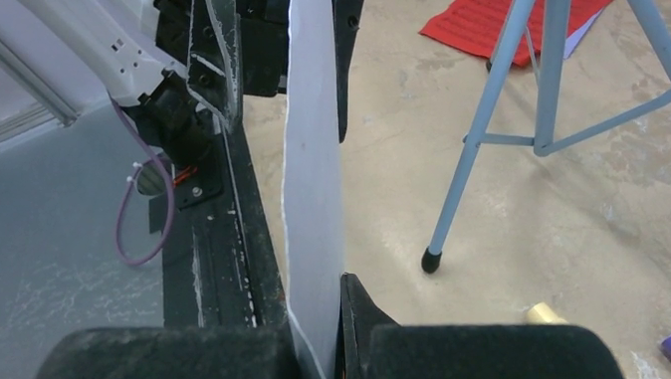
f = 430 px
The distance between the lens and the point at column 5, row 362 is 56.2 centimeters.
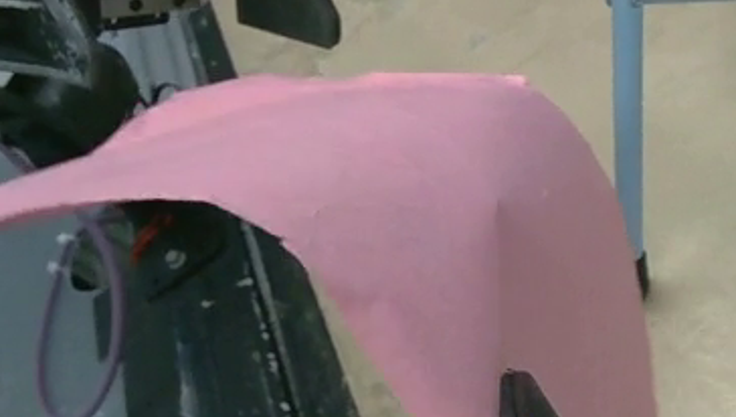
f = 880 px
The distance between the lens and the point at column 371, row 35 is 69.6 centimeters.
